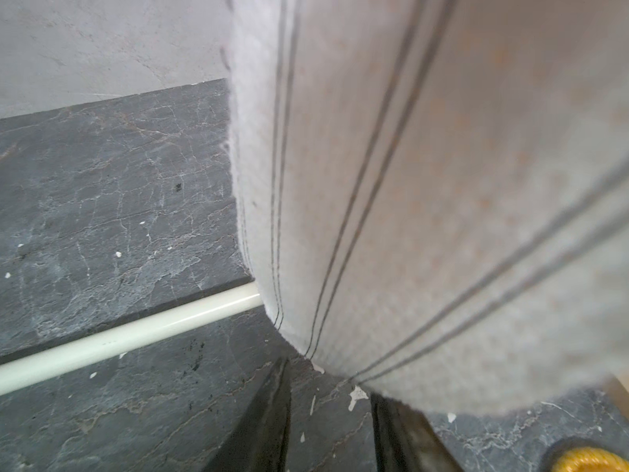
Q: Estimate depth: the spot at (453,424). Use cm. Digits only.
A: 12.3
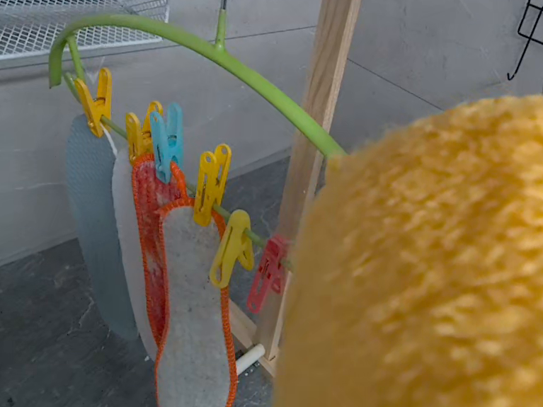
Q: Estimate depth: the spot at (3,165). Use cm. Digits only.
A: 57.9
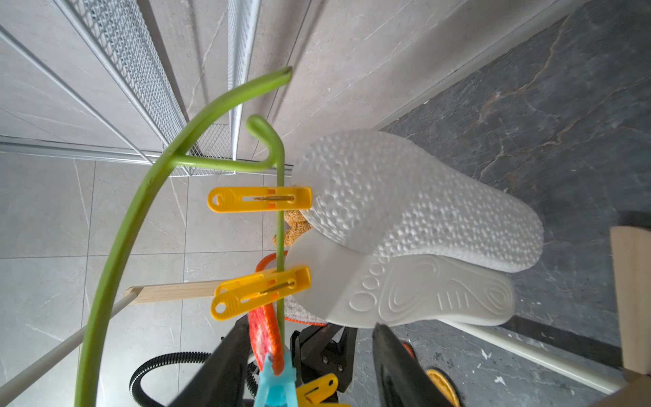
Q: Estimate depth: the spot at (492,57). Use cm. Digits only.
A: 27.2
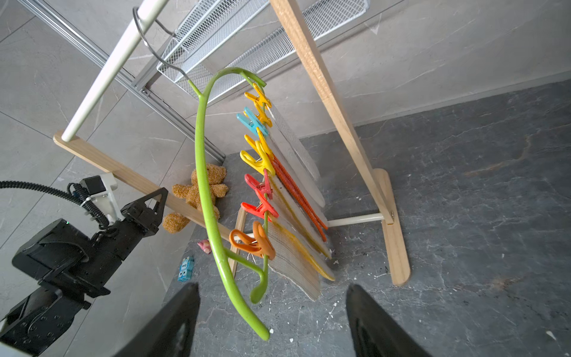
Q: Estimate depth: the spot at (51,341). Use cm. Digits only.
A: 29.3
